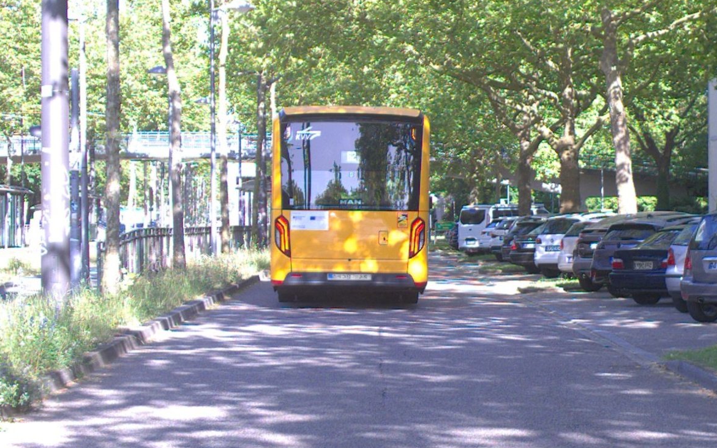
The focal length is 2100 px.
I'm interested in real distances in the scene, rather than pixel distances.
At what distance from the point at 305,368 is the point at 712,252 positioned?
9.75 meters

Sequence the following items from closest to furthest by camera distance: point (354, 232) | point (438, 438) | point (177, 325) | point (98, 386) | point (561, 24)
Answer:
point (438, 438)
point (98, 386)
point (177, 325)
point (354, 232)
point (561, 24)

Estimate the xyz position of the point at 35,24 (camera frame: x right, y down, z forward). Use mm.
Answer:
(-11899, -7289, 77598)

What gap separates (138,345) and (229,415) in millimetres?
7033

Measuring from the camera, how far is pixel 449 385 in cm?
1782

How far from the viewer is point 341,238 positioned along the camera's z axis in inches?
1297

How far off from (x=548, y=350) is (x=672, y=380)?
3864 millimetres

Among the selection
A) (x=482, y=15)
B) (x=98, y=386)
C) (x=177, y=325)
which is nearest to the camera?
(x=98, y=386)

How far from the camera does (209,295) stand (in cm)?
3276

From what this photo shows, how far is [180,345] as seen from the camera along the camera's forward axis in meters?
22.7

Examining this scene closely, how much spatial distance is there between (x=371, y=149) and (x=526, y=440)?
63.5ft

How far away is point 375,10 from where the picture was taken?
5726 centimetres

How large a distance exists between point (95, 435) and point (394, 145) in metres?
19.6

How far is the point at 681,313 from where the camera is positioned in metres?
29.4

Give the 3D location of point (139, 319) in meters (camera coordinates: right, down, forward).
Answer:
(-2.55, 1.11, 24.47)

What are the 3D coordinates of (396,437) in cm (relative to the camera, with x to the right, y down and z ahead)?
(25, 141, 1393)

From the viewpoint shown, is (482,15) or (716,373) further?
(482,15)

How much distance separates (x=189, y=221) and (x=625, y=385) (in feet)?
89.9

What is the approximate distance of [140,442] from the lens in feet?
44.1

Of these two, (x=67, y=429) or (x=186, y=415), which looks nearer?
(x=67, y=429)

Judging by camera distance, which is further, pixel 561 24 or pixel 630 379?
pixel 561 24

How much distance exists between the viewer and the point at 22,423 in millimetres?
14450

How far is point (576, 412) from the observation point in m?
15.5
